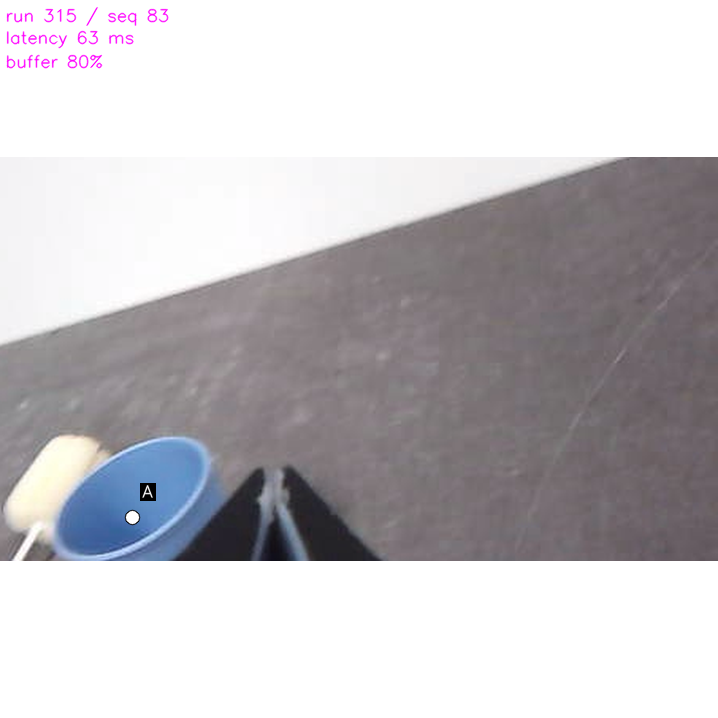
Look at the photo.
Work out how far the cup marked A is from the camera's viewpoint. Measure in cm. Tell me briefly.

Approximately 38.0 cm.

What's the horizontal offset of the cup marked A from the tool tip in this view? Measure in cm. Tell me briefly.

It comes to 7.5 cm to the left.

